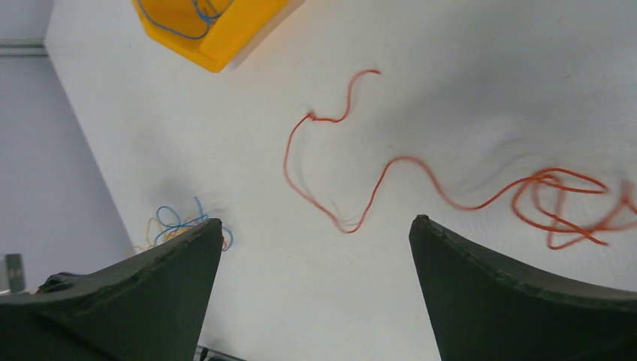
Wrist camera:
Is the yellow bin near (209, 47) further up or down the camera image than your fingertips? up
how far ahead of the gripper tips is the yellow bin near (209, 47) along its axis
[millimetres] 196 mm
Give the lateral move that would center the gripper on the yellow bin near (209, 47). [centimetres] left by 9.7 cm
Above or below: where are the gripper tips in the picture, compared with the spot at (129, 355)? above
